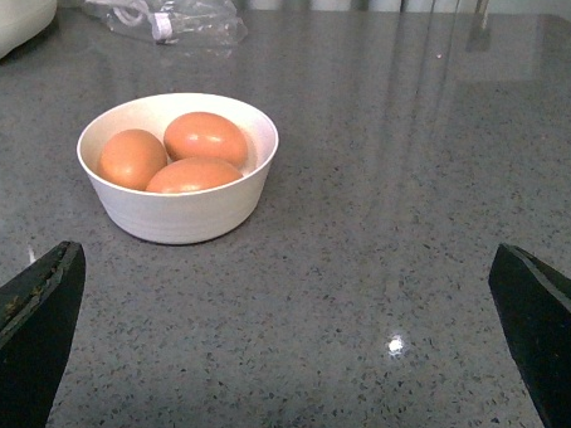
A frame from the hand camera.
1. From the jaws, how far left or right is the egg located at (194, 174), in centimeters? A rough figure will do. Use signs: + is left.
3
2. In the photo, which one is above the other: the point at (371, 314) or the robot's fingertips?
The robot's fingertips
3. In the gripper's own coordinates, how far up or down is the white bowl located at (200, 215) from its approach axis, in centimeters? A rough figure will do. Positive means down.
10
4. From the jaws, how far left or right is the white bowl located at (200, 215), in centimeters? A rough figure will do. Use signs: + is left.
3
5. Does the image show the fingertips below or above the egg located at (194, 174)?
Below
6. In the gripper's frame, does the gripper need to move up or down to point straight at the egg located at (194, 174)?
down
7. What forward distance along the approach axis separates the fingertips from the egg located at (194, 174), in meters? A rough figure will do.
0.15
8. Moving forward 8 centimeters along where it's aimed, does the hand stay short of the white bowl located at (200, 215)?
Yes
